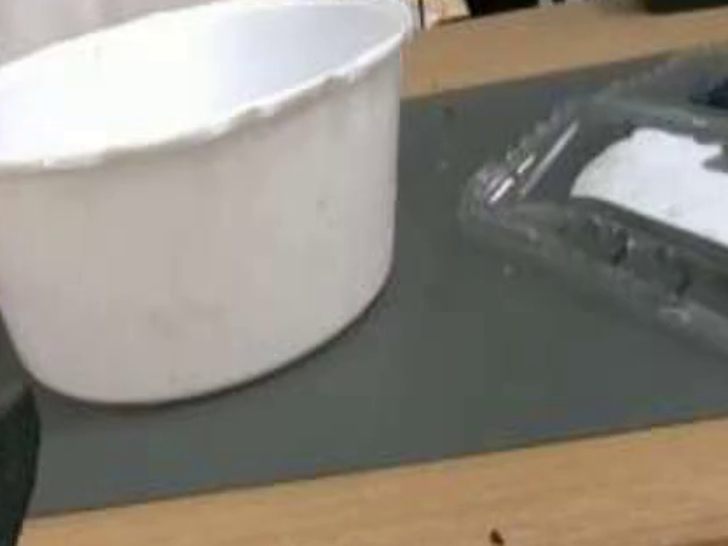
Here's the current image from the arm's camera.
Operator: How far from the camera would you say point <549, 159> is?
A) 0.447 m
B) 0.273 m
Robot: A
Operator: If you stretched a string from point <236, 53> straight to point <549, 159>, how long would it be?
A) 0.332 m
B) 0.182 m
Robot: B
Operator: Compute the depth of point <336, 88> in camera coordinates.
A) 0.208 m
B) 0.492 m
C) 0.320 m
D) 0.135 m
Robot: C
